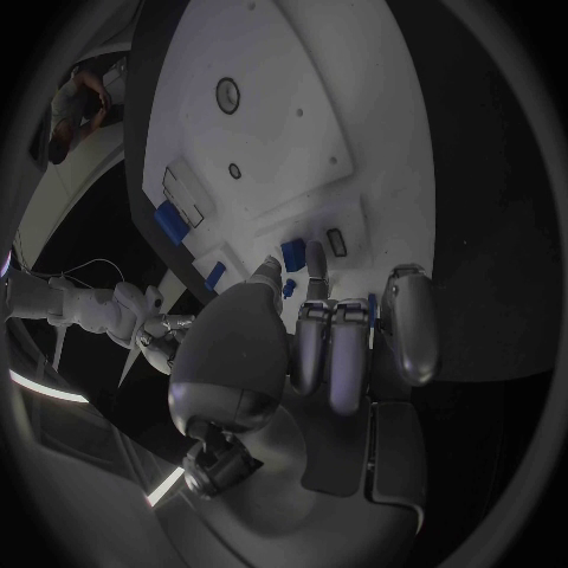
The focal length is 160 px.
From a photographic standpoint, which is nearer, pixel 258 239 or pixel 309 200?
pixel 309 200

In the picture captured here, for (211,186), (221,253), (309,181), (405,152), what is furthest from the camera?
(221,253)

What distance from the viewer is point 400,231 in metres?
0.101

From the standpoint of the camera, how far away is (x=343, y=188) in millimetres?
103

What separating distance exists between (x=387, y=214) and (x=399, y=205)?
0.036 feet

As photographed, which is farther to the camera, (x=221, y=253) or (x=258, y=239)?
(x=221, y=253)

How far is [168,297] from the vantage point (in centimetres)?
123.1

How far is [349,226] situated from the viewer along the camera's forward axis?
113 millimetres

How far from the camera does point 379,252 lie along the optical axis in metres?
0.124

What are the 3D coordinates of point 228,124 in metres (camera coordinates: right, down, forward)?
(-0.043, -0.097, 0.094)

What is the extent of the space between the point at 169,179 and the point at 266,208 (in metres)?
0.129

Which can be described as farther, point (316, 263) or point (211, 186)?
point (211, 186)

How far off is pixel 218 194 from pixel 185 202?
0.052m

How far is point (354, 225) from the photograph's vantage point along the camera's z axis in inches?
4.34

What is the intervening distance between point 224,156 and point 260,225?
0.068 meters

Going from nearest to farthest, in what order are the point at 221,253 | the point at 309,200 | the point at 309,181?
the point at 309,181, the point at 309,200, the point at 221,253

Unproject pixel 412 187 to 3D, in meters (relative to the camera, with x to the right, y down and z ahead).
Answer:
(0.081, -0.050, 0.078)

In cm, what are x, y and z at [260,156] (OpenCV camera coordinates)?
(-1.9, -7.6, 10.4)

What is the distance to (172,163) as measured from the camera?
0.134 metres

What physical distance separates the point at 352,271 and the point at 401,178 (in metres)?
0.087

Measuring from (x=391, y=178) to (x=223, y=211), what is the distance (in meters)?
0.173

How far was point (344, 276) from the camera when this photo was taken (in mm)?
163

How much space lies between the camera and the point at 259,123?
8.7 centimetres
